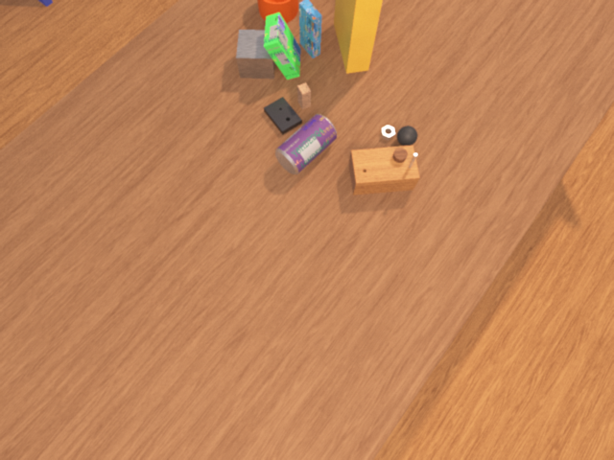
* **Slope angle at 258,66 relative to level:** 90°
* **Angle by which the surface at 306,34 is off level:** 90°
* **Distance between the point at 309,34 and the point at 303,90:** 14 cm
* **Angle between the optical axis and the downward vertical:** 20°
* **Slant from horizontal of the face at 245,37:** 0°
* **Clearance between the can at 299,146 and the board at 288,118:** 3 cm
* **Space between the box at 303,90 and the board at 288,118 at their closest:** 2 cm
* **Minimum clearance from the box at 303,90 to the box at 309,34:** 11 cm
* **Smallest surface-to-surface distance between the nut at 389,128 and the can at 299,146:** 10 cm
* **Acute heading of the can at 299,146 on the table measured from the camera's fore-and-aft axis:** 43°
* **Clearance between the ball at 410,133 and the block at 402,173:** 2 cm
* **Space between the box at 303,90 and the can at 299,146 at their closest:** 5 cm
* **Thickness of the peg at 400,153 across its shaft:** 3 cm
